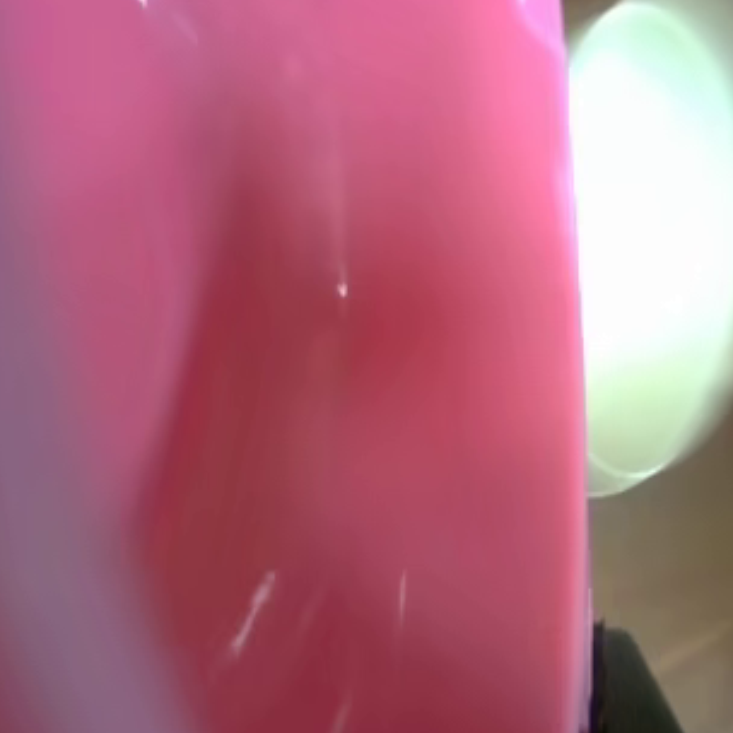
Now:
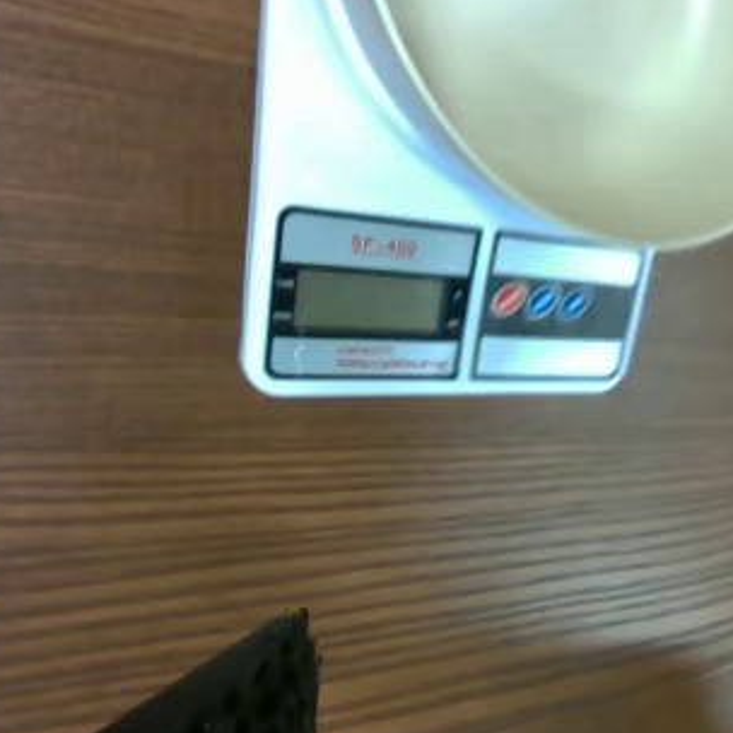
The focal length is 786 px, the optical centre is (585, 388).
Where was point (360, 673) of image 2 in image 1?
out of view
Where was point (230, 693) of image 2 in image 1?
on the gripper
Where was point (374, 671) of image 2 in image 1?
out of view
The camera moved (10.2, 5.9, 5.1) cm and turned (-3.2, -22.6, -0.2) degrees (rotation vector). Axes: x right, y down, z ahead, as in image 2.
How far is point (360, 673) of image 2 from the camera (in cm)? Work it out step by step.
In image 1: out of view, so can't triangulate
Estimated depth ≈ 31.0 cm
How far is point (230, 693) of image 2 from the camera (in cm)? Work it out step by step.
In image 1: it moves with the camera, so can't triangulate
Estimated depth ≈ 7.4 cm
